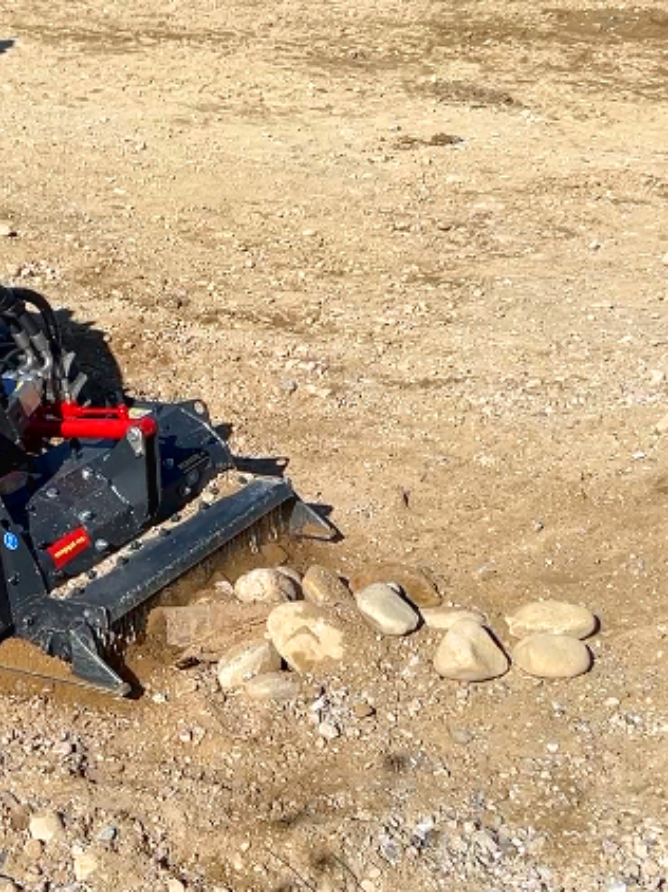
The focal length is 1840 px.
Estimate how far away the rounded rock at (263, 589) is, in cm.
775.4
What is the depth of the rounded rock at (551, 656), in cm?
735.4
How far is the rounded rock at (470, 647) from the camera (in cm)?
734.8
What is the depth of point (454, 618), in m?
7.703
